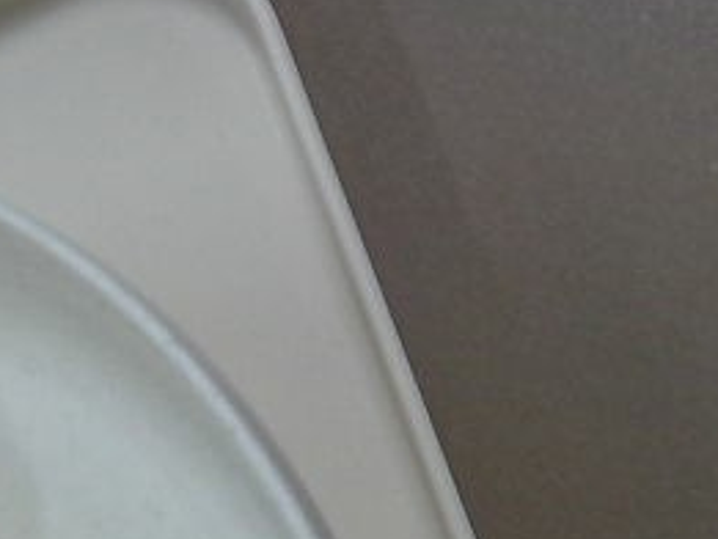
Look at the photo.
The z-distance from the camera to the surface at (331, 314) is 8.9 inches.
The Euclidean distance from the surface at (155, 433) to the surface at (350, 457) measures 1.9 inches.
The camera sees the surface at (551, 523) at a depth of 8.5 inches.
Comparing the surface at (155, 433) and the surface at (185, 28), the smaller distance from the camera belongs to the surface at (155, 433).
